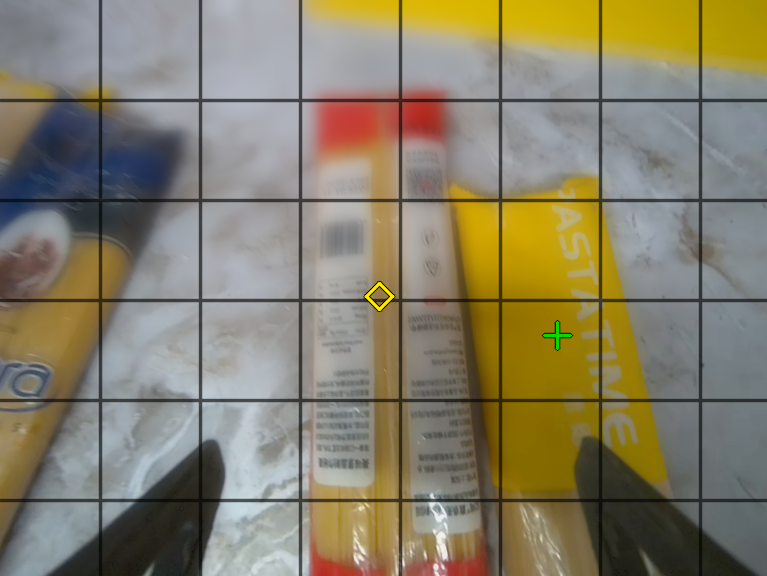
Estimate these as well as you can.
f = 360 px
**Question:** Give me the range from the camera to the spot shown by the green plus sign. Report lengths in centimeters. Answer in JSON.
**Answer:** {"value_cm": 18.1}

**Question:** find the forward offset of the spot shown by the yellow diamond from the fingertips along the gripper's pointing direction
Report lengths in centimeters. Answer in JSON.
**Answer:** {"value_cm": 9.9}

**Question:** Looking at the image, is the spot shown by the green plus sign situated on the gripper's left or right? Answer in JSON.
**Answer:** {"value": "right"}

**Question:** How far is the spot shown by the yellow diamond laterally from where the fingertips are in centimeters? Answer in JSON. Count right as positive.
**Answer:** {"right_cm": -0.9}

